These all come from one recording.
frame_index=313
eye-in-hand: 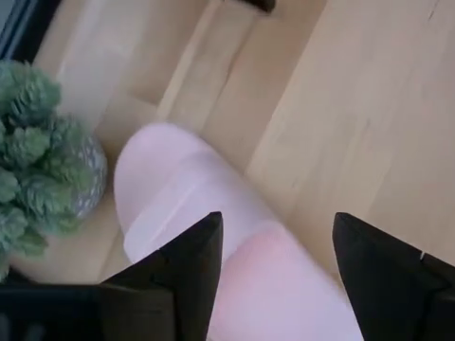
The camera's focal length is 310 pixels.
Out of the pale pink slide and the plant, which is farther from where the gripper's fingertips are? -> the plant
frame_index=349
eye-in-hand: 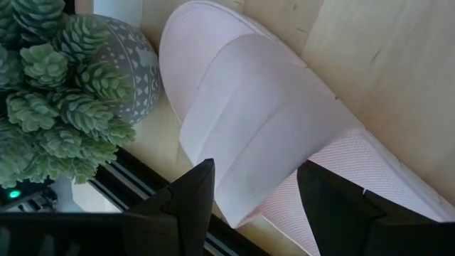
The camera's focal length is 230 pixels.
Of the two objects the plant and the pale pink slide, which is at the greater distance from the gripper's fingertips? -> the plant
